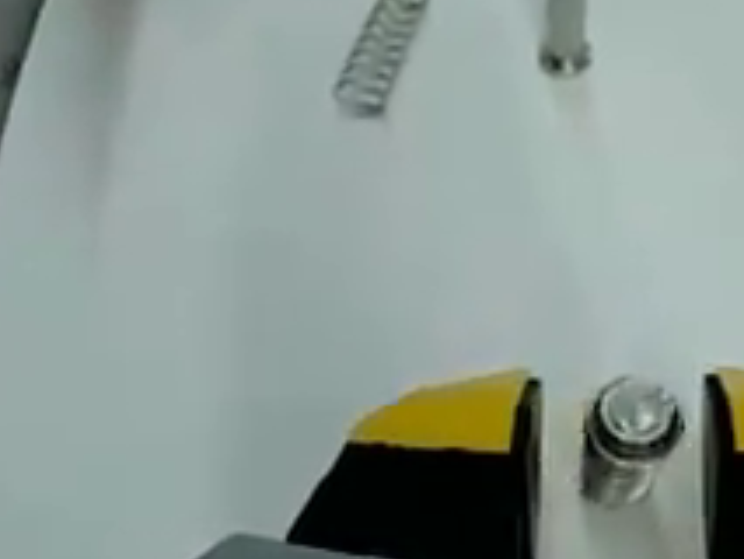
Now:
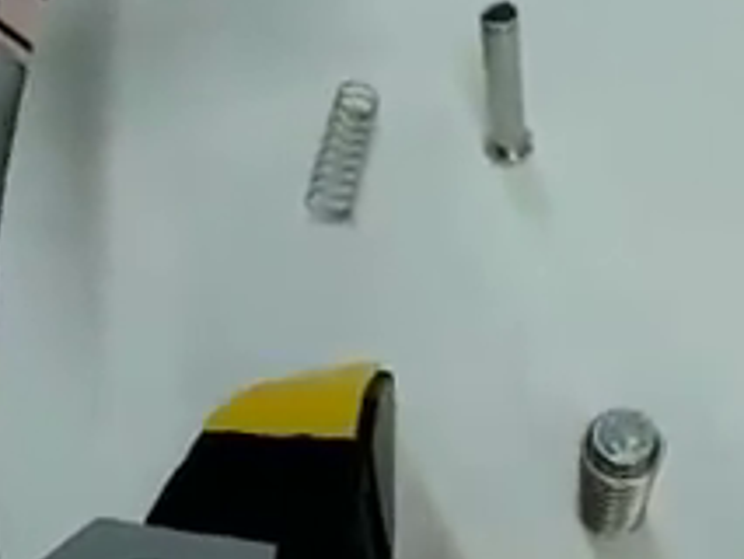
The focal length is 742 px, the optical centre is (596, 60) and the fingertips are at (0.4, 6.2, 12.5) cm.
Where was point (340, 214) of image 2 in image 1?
[371, 109]
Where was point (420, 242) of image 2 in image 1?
[456, 150]
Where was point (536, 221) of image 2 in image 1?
[583, 141]
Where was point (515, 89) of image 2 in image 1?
out of view
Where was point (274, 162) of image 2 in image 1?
[310, 45]
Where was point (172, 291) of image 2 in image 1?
[185, 169]
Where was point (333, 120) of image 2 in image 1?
[379, 8]
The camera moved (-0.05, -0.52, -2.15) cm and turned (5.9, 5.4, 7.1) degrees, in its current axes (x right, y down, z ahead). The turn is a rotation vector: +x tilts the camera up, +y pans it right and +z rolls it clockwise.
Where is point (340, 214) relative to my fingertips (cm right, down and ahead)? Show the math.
In image 1: (371, 109)
Lens distortion: too large to triangulate
Estimated depth ≈ 22.5 cm
Right of the camera ≈ -8.2 cm
Down from the camera ≈ 4.9 cm
Offset = (right, down, depth) - fingertips = (-8.2, 4.9, 22.5) - (0.4, 6.2, 12.5) = (-8.6, -1.3, 10.0) cm
Is that point where the fingertips would close? no
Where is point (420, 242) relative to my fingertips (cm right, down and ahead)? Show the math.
In image 1: (456, 150)
Lens distortion: too large to triangulate
Estimated depth ≈ 21.9 cm
Right of the camera ≈ -5.4 cm
Down from the camera ≈ 5.6 cm
Offset = (right, down, depth) - fingertips = (-5.4, 5.6, 21.9) - (0.4, 6.2, 12.5) = (-5.8, -0.6, 9.4) cm
Is that point where the fingertips would close? no
